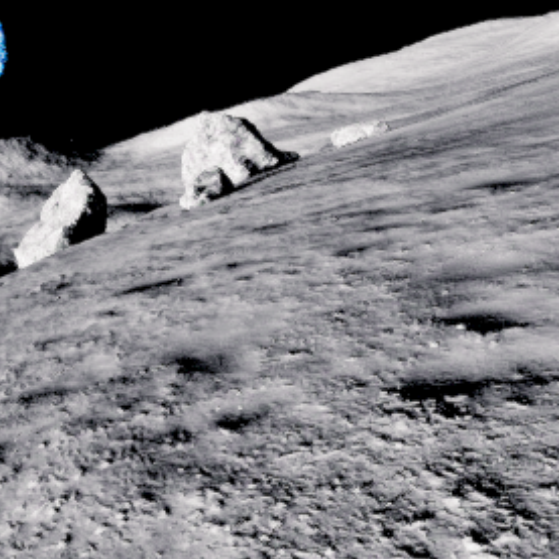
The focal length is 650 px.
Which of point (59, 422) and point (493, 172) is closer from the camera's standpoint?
point (59, 422)

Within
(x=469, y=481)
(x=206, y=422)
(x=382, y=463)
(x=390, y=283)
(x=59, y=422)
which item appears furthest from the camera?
(x=390, y=283)

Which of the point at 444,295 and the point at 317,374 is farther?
the point at 444,295

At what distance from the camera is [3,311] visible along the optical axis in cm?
1306

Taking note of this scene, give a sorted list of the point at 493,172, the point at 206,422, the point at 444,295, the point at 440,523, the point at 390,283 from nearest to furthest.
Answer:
1. the point at 440,523
2. the point at 206,422
3. the point at 444,295
4. the point at 390,283
5. the point at 493,172

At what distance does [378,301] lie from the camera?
20.8 feet

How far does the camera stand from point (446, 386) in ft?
14.6

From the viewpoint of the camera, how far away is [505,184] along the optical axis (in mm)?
9672

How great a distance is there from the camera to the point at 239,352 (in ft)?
19.8

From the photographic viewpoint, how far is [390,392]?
4.56 metres

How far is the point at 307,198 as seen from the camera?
14.9m

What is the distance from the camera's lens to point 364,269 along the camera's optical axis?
24.7 ft

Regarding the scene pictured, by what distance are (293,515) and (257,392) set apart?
153cm

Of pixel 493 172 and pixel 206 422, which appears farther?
pixel 493 172

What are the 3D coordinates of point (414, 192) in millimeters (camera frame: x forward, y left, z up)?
(11306, -2217, 1536)

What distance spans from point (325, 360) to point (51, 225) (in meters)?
40.8

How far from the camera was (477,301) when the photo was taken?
5718 mm

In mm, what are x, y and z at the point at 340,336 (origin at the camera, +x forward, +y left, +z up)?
(5761, -467, -435)

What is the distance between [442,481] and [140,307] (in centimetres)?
602

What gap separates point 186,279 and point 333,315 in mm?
4139

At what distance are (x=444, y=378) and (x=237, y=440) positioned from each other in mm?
1409

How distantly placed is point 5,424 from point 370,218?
20.3 feet

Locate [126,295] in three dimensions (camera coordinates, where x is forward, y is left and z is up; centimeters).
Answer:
(1025, 249, -23)
